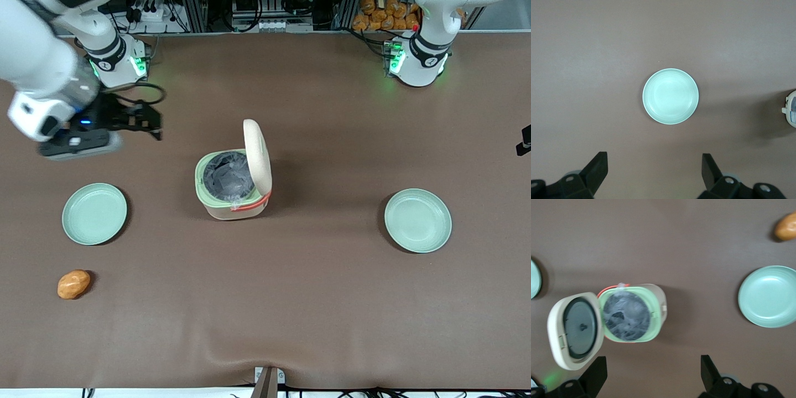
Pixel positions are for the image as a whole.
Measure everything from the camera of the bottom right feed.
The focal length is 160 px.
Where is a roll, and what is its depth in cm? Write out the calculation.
Position in the image: (787, 226)
Opposite edges: (784, 217), (784, 240)
Apparent size = 240 − 217 = 23 px
Real size ≈ 6.4 cm
Depth = focal length × real size / apparent size = 160 × 6.4 / 23 = 44.5 cm
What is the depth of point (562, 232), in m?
0.62
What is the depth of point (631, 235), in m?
0.57
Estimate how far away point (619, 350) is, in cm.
67.0
